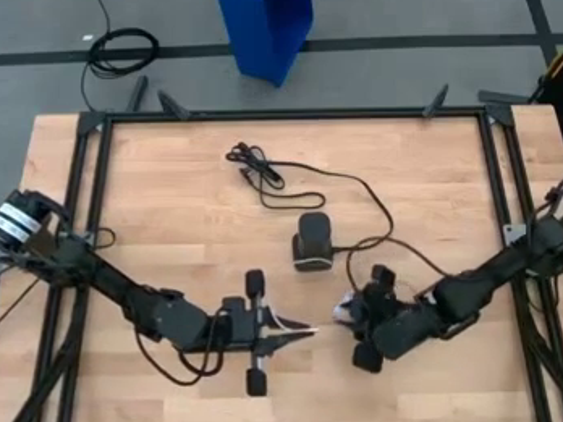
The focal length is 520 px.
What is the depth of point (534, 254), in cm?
69.5
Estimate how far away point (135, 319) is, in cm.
77.0
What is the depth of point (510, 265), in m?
0.721
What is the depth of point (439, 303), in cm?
80.5
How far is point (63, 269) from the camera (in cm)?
67.4
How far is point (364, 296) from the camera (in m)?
0.852
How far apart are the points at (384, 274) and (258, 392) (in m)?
0.313
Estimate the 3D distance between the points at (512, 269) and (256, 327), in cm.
38.1
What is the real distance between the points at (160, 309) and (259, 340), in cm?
15.7
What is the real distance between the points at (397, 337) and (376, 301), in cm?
9.8
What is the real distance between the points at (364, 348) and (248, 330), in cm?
24.3
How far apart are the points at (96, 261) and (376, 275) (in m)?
0.472
